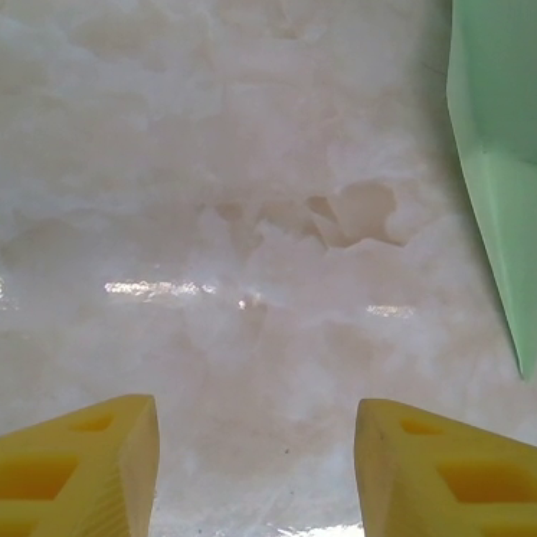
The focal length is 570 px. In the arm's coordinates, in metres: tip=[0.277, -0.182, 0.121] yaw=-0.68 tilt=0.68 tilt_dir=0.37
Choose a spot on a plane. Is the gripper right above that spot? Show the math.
Plane: at (529, 113)
Where the gripper would land: (138, 354)
Gap right in the image ≈ 0.166 m
Gap up in the image ≈ 0.101 m
Image right, in the arm's axes = (cos(yaw), sin(yaw)) = (cos(-0.68), sin(-0.68)) = (0.778, -0.629)
Image up, in the arm's axes = (-sin(yaw), cos(yaw)) = (0.629, 0.778)
Move = gap right * image right + gap up * image up = 0.166 * (0.778, -0.629) + 0.101 * (0.629, 0.778) = (0.193, -0.026) m
Goal = tip + move = (0.277, -0.182) + (0.193, -0.026) = (0.470, -0.208) m
Length of the move = sqrt(0.193^2 + (-0.026)^2) = 0.195 m
Lined up (within 0.02 m)? 0.195 >= 0.02, so no
